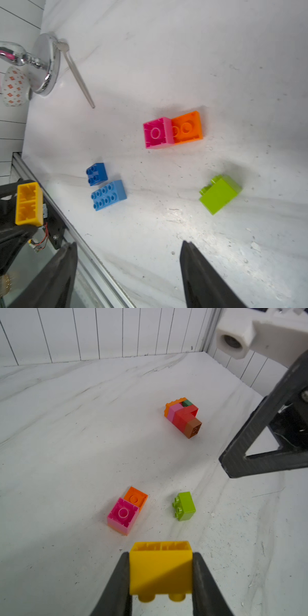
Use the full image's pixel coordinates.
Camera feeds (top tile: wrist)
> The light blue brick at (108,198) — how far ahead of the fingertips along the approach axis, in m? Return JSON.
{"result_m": 0.159}
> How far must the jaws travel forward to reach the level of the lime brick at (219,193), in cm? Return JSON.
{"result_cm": 7.1}
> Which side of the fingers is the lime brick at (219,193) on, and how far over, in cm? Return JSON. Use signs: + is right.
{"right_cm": 8.7}
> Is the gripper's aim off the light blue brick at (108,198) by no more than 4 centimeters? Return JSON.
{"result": false}
